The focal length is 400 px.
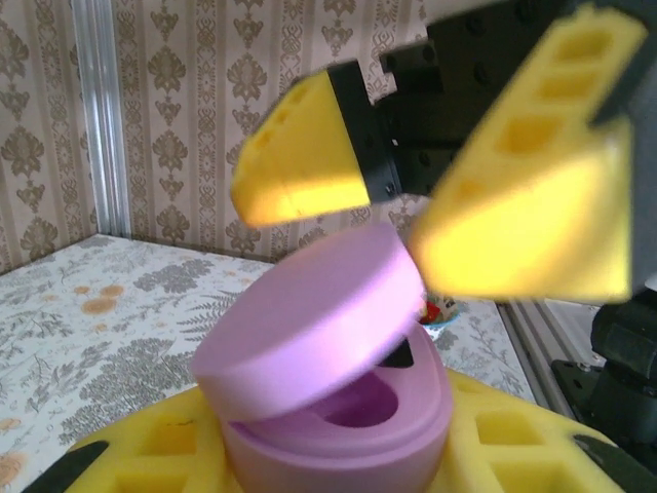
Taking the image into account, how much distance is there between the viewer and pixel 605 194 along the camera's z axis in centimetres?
6.4

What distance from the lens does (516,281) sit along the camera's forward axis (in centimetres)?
7.3

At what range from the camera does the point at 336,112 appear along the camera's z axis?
0.157 meters

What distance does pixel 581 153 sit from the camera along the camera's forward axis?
6.2cm

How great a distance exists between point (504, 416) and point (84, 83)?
31.61 inches

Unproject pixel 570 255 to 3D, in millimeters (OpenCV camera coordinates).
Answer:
(42, 1, 69)

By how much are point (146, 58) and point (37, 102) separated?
17.8 cm

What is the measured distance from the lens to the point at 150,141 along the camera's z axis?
0.713 metres

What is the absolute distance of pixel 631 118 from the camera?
0.202 feet

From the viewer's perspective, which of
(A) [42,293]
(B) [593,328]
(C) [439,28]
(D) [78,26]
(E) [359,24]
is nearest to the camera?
(C) [439,28]

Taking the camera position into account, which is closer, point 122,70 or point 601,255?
point 601,255

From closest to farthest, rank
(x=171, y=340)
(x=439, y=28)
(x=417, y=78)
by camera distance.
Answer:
(x=439, y=28)
(x=417, y=78)
(x=171, y=340)

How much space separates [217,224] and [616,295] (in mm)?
724

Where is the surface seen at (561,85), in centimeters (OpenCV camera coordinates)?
(4.4, -3.1, 7.6)

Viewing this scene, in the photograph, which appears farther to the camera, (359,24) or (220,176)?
(220,176)

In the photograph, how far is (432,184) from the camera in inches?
6.67

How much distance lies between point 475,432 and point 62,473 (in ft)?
0.195

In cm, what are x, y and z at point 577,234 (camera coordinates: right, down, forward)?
(4.2, -0.2, 6.7)

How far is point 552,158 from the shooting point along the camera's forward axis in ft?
0.212

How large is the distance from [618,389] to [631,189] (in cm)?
39.5

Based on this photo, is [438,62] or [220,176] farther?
[220,176]

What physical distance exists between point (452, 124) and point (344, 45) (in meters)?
0.522

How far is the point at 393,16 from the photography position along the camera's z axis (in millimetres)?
581
